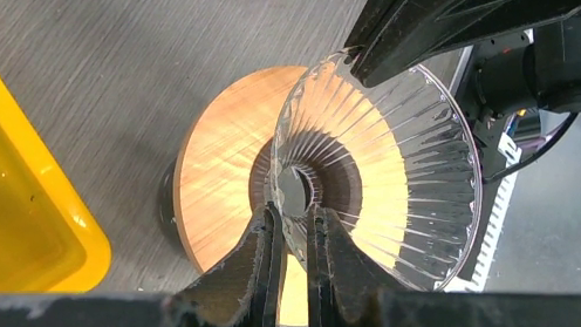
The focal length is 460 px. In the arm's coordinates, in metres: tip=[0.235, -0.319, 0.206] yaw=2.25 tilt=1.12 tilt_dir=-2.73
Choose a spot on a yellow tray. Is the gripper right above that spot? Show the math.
Yellow tray: pixel (13, 229)
Spot straight below the gripper: (165, 231)
Error right in the image ≈ -0.090 m
Error up in the image ≈ 0.000 m
Image right, in the arm's axes = (cos(yaw), sin(yaw)) = (cos(2.25), sin(2.25)) = (-0.628, 0.778)
Image up, in the arm's axes = (-sin(yaw), cos(yaw)) = (-0.778, -0.628)
Move = error right × image right + error up × image up = -0.090 × (-0.628, 0.778) + 0.000 × (-0.778, -0.628) = (0.057, -0.070) m
Target = tip + move = (0.235, -0.319) + (0.057, -0.070) = (0.292, -0.389) m
Length of the move = √(0.057² + (-0.070)²) = 0.090 m
Lined up (within 0.02 m)? 0.090 ≥ 0.02, so no
